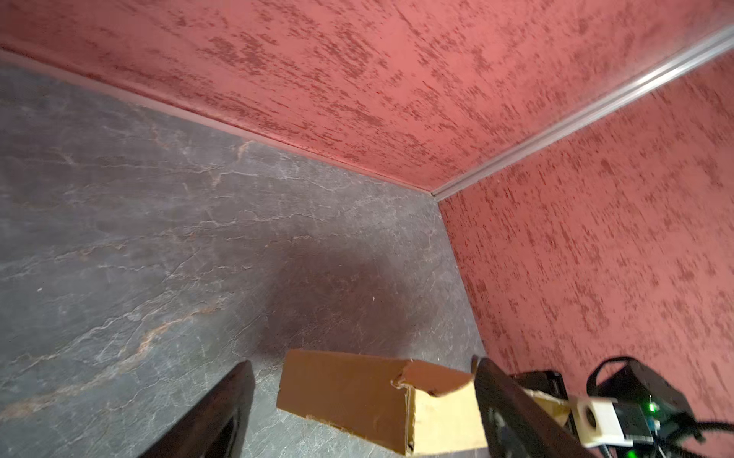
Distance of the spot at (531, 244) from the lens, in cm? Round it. In camera coordinates, the spot at (531, 244) has a depth of 78 cm.
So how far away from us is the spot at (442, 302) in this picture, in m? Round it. The estimated depth of the spot at (442, 302) from the camera is 0.71 m.
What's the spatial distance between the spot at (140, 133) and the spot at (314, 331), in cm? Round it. From the spot at (140, 133) to the spot at (314, 331) it is 34 cm.
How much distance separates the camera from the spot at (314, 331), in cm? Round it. The estimated depth of the spot at (314, 331) from the camera is 40 cm.
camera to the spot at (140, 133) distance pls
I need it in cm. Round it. The z-distance from the camera to the spot at (140, 133) is 32 cm.
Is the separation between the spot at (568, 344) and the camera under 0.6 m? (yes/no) no
